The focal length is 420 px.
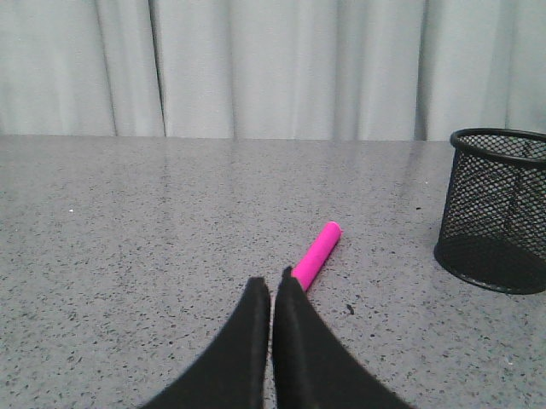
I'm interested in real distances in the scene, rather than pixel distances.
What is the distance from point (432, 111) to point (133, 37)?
47.0cm

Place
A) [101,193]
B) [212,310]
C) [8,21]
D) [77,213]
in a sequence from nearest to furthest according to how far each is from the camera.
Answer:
[212,310] → [77,213] → [101,193] → [8,21]

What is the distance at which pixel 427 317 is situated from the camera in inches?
10.50

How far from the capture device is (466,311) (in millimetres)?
273

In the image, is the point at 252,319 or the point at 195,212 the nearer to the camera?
the point at 252,319

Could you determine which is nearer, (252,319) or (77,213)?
(252,319)

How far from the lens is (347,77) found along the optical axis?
0.663 meters

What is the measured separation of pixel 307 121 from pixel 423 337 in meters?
0.456

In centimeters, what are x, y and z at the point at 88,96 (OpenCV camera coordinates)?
(-27.1, -13.3, 62.1)

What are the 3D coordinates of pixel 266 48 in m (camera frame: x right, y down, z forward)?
(-0.011, -0.212, 0.644)

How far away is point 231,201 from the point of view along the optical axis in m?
0.428

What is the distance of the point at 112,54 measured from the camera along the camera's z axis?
2.008ft

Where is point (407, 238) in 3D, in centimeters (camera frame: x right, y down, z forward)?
(11.6, 4.4, 36.5)

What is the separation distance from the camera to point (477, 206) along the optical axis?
0.952ft

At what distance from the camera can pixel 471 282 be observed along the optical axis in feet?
0.988

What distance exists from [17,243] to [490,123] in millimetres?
672

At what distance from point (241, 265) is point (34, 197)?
0.790ft

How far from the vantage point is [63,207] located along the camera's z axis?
0.401 metres

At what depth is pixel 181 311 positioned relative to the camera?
264 millimetres

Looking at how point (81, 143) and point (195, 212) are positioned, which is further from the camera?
point (81, 143)

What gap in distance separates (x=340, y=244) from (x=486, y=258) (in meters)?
0.108

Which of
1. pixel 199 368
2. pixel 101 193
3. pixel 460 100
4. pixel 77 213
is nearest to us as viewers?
pixel 199 368

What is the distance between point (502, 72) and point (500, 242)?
47.5 cm
